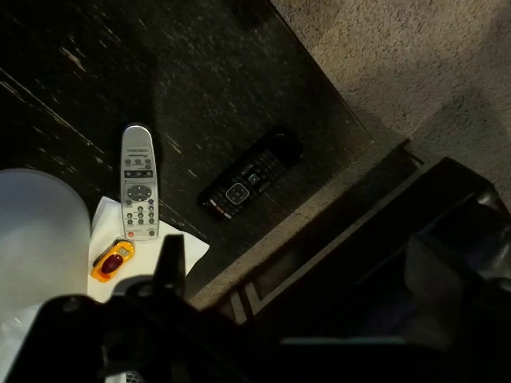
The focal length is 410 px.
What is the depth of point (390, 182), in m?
1.08
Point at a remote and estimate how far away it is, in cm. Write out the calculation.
Pixel: (139, 180)
Edges: (121, 183), (156, 181)
Span in the image = √((156 - 121)² + (183 - 181)²) = 35 px
True span ≈ 4.4 cm
Distance = focal length · true span / span in the image = 410 · 4.4 / 35 = 51.5 cm
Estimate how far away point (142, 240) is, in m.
0.57
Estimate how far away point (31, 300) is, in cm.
31.8
